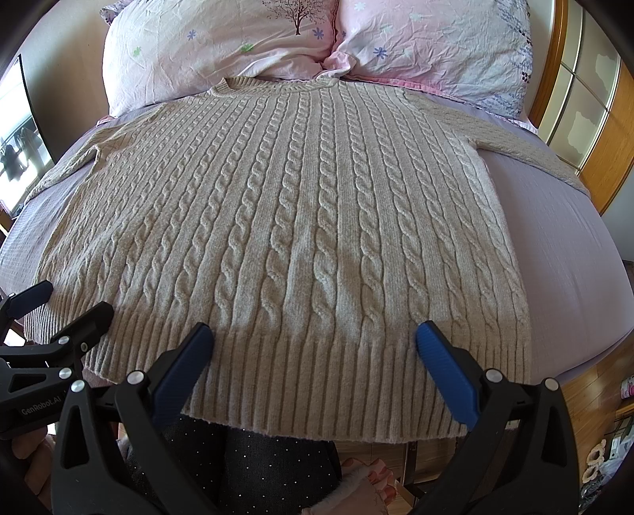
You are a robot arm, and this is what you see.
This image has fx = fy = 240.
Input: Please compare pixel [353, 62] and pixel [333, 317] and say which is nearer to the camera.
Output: pixel [333, 317]
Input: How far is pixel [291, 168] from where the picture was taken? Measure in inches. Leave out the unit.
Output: 7.0
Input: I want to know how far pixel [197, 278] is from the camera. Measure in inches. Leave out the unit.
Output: 4.9
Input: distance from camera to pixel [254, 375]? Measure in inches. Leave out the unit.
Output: 3.9
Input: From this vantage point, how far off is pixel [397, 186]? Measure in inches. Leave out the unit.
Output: 6.6
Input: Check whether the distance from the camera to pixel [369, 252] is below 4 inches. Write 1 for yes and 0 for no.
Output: 0
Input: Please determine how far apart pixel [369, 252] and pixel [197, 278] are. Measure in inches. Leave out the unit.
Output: 3.8
